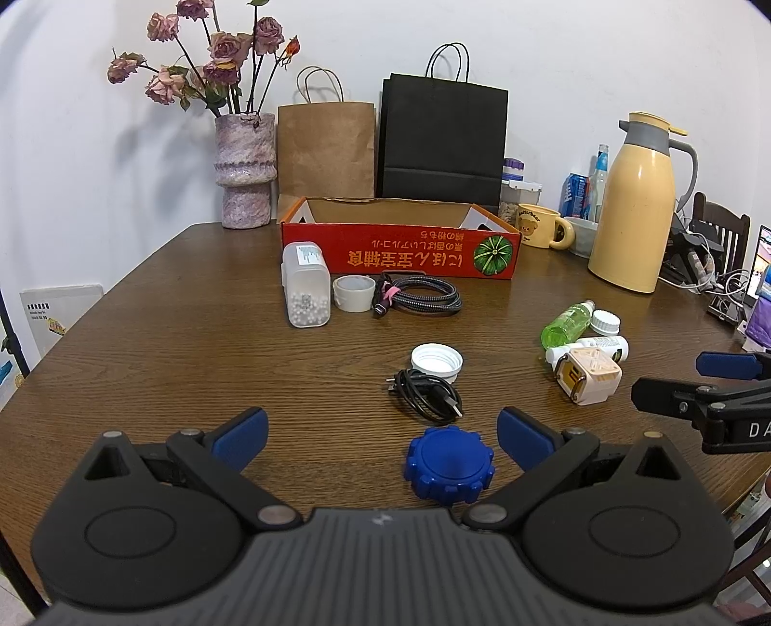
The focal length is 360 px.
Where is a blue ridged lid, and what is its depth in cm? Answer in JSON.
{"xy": [450, 463], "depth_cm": 19.0}
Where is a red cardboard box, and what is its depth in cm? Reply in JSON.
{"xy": [399, 255], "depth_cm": 46.8}
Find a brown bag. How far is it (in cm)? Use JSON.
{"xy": [327, 145], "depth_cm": 67.2}
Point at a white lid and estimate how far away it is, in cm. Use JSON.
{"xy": [436, 361], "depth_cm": 28.2}
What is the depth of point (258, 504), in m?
0.062
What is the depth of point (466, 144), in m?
0.654
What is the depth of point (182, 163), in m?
0.692
